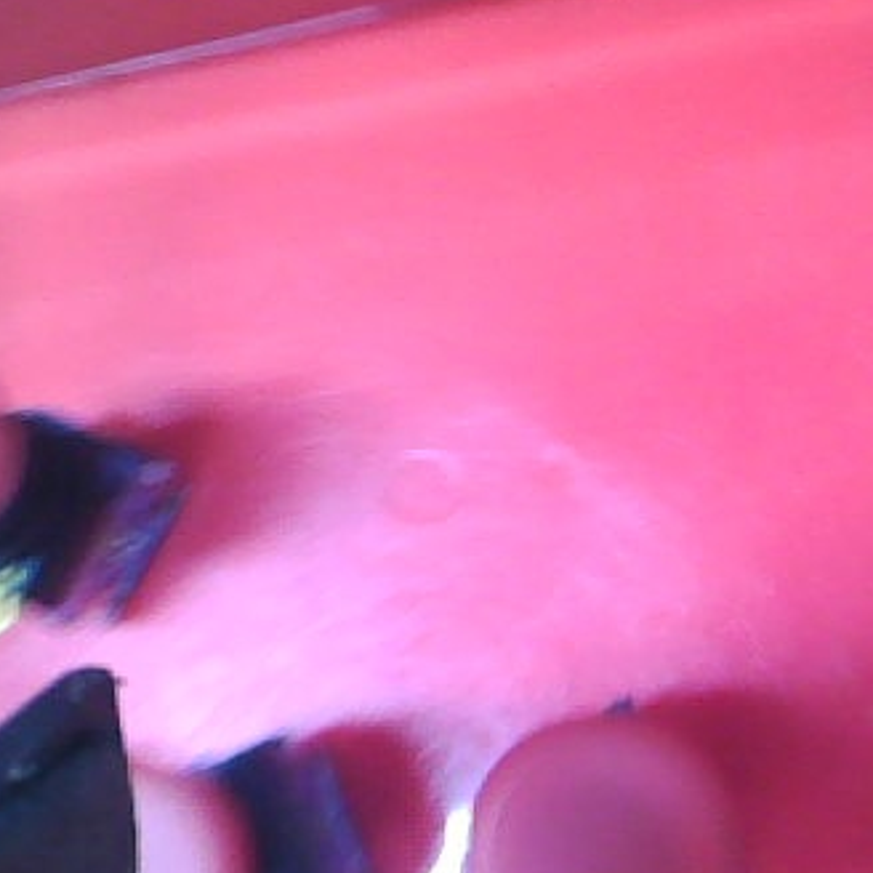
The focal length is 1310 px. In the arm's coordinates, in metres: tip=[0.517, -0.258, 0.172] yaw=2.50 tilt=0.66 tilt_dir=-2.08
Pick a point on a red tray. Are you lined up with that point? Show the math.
Red tray: at (706, 328)
Going straight down, the gripper lands at: (604, 772)
Error right in the image ~ 0.019 m
Error up in the image ~ 0.088 m
Image right, in the arm's axes = (cos(yaw), sin(yaw)) = (cos(2.50), sin(2.50)) = (-0.801, 0.598)
Image up, in the arm's axes = (-sin(yaw), cos(yaw)) = (-0.598, -0.801)
Move = error right * image right + error up * image up = 0.019 * (-0.801, 0.598) + 0.088 * (-0.598, -0.801) = (-0.068, -0.059) m
New position = tip + move = (0.517, -0.258) + (-0.068, -0.059) = (0.449, -0.317) m
Length of the move = sqrt((-0.068)**2 + (-0.059)**2) = 0.090 m
Lined up (within 0.02 m)? 0.090 >= 0.02, so no
